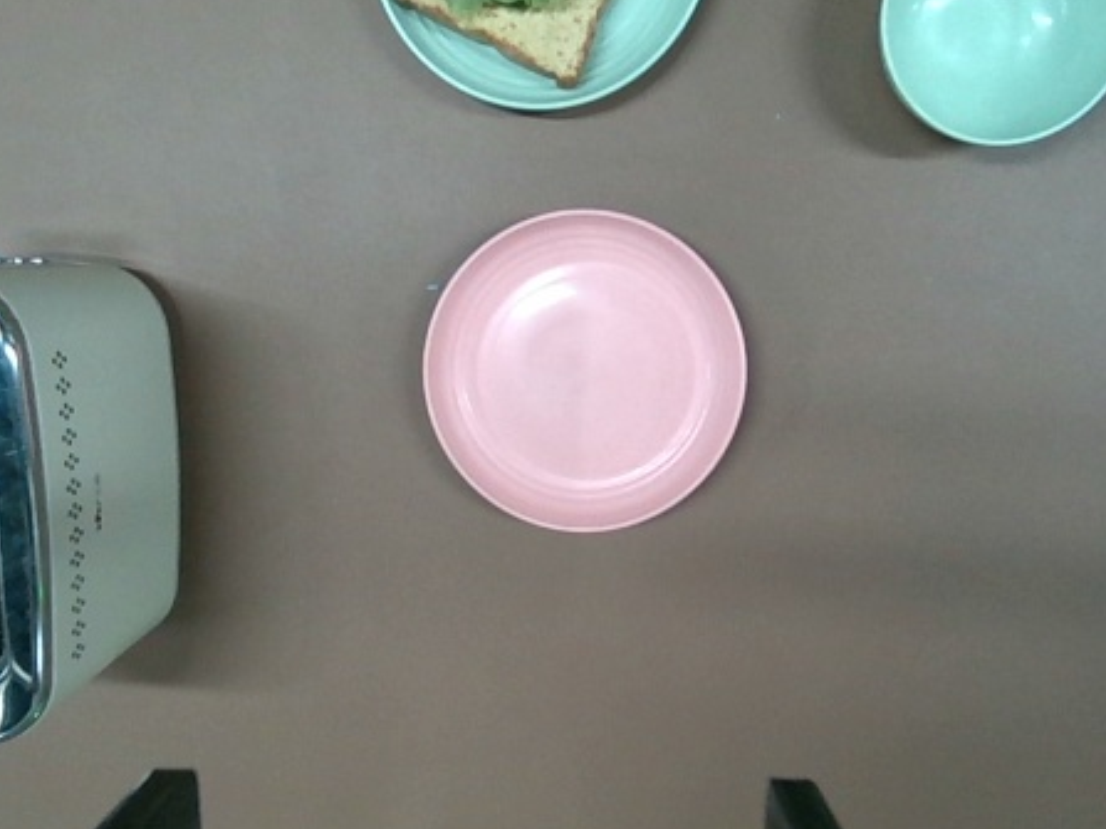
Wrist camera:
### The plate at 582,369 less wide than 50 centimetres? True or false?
true

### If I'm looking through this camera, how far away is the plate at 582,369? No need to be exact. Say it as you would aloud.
sixty-one centimetres

